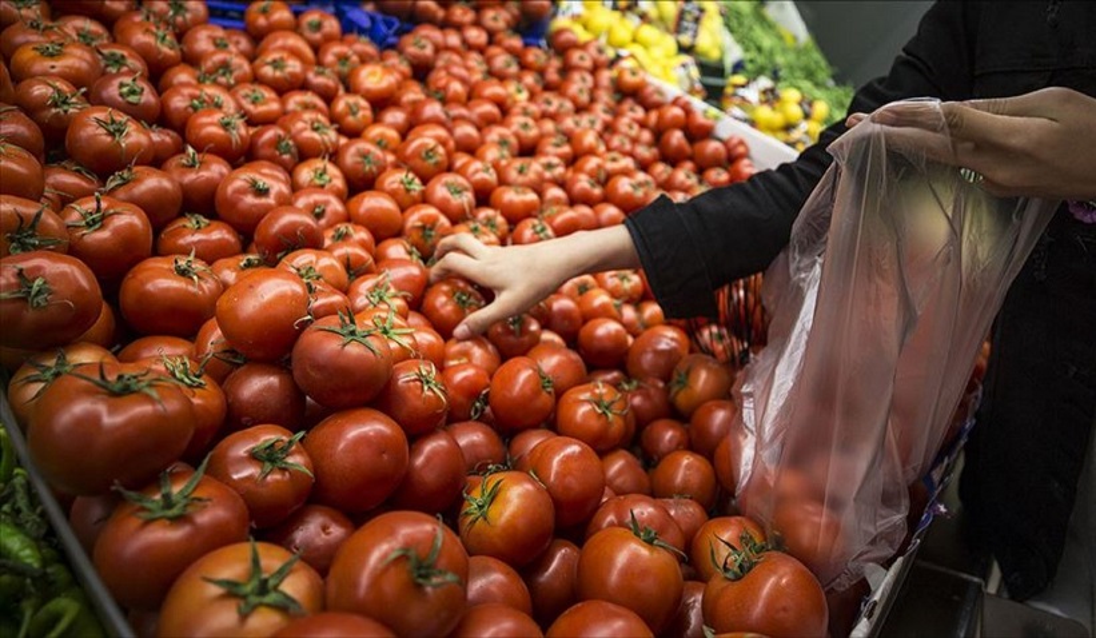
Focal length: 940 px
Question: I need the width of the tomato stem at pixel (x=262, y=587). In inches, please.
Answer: 1.9 inches

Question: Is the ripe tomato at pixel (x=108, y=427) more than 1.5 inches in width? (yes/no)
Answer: yes

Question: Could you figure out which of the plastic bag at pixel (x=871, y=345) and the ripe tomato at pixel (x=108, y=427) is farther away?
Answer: the plastic bag

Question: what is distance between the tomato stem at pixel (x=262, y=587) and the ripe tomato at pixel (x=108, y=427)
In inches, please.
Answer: 4.4 inches

